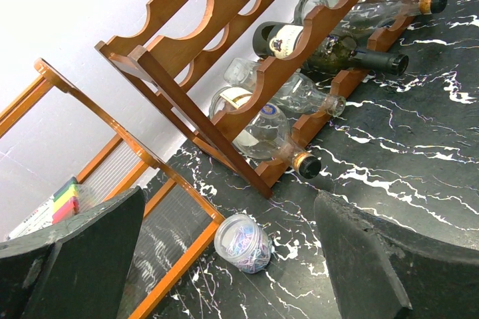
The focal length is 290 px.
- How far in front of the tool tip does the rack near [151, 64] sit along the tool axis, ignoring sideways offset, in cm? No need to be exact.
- 16 cm.
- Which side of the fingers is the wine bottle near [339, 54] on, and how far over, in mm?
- 174 mm right.
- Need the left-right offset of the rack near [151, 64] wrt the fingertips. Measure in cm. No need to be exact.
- 7 cm left.
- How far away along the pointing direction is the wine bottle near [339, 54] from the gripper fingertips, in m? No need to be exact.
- 0.34 m.
